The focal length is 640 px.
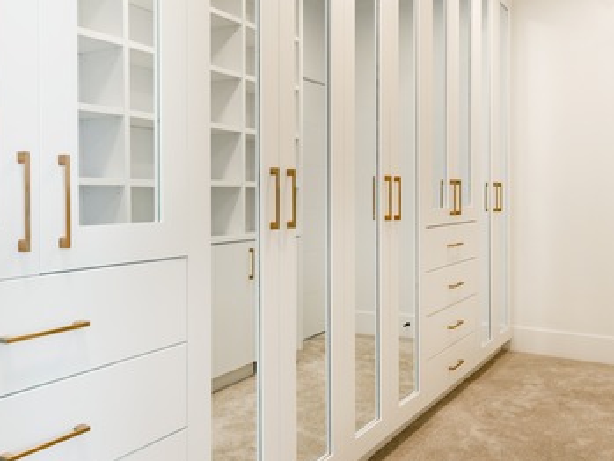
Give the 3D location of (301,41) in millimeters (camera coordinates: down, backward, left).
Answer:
(-639, -2116, 18)

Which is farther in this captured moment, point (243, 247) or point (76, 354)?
point (243, 247)

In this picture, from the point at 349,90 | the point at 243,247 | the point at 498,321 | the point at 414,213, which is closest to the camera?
the point at 243,247

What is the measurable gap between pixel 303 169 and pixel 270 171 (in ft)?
0.80

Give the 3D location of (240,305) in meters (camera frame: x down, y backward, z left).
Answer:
(0.22, -1.91, 0.20)

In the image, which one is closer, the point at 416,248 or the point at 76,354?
the point at 76,354

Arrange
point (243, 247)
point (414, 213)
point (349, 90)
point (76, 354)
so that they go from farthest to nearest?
point (414, 213), point (349, 90), point (243, 247), point (76, 354)

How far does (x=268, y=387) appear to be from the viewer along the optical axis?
200cm

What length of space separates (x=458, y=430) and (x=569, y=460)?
1.67ft

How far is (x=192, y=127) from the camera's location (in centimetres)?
169

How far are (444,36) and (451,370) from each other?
1760 millimetres

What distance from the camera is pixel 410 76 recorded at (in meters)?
2.94

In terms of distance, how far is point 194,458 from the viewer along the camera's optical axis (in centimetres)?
174

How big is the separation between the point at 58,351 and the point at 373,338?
155cm

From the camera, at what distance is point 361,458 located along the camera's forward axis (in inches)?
102

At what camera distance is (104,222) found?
147cm

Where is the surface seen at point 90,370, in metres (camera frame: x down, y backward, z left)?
(0.31, -1.44, 0.48)

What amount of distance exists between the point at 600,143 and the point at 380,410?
265 centimetres

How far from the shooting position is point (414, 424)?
3136 millimetres

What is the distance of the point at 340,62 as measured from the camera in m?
2.36

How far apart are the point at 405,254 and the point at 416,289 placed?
206mm

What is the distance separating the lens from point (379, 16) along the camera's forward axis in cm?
260
